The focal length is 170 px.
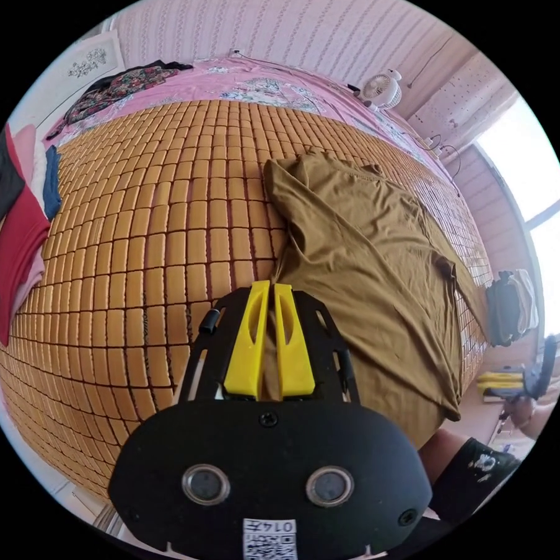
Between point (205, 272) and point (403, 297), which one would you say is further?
point (403, 297)

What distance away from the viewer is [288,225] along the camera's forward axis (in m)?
0.253

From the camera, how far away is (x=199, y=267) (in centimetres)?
20.2

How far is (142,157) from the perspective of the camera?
0.216m

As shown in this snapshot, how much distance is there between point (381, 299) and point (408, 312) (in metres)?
0.080

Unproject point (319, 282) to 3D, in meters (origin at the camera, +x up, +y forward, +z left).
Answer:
(-0.003, 0.241, -0.056)

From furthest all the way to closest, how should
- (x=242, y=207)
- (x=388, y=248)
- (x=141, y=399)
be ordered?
(x=388, y=248)
(x=242, y=207)
(x=141, y=399)

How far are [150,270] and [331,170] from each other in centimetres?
38.0

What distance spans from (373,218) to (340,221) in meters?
0.095

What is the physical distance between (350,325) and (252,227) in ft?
0.647

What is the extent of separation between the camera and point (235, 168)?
25.7 centimetres

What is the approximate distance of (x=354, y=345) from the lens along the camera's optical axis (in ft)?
0.745

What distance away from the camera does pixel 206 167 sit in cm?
24.2

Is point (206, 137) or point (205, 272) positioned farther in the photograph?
point (206, 137)

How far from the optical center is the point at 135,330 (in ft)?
0.520

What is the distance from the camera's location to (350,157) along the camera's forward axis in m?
0.371

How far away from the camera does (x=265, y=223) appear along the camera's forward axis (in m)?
0.245

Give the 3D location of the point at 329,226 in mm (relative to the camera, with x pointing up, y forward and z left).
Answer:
(88, 275, -82)

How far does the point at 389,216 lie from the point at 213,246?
1.222 ft

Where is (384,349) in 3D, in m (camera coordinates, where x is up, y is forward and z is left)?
(-0.111, 0.241, -0.170)

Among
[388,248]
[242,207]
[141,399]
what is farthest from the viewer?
[388,248]

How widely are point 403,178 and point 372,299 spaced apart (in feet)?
1.612

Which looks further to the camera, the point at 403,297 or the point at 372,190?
the point at 372,190
